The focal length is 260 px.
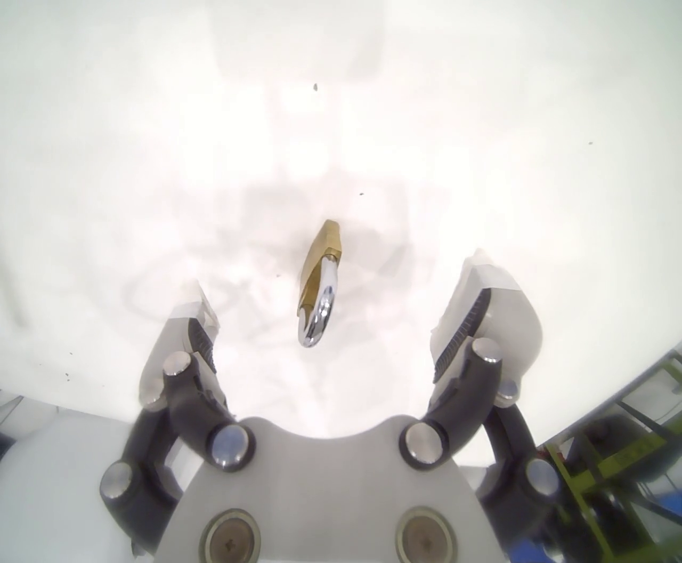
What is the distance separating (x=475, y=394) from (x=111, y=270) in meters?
0.207

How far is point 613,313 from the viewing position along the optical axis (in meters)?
0.194

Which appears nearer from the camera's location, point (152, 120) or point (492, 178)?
point (152, 120)

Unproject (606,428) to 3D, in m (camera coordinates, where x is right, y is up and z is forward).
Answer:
(1.631, -0.940, 1.395)

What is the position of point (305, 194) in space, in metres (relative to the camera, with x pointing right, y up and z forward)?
(-0.017, 0.042, 0.138)

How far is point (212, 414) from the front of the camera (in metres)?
0.068

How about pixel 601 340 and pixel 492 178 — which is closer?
pixel 492 178

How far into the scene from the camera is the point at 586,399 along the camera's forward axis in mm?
265

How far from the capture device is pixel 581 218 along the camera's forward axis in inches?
5.85

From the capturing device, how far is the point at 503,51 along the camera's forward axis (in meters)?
0.104

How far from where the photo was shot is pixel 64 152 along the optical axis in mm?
119

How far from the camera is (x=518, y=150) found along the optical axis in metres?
0.127

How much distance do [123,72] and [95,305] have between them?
0.501 ft

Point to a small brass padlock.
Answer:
(318, 257)

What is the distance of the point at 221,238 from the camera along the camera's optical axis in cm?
15.0

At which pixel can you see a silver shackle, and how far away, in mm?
(319, 314), 99 mm

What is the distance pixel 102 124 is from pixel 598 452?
6.188ft

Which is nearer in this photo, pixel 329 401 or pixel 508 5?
pixel 508 5

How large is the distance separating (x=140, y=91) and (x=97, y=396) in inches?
11.00
